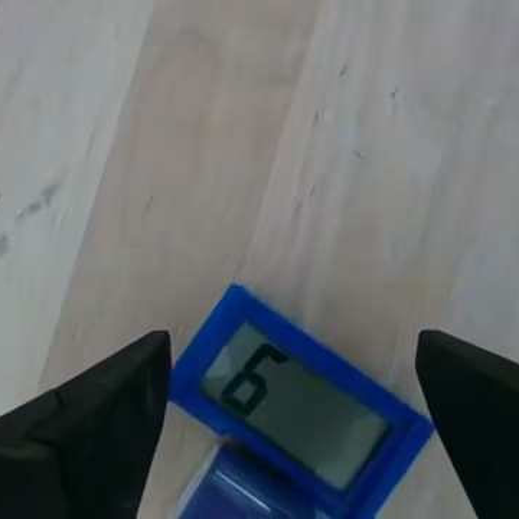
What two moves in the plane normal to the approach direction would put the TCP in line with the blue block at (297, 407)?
0.2 cm right and 2.0 cm down, then it's aligned.
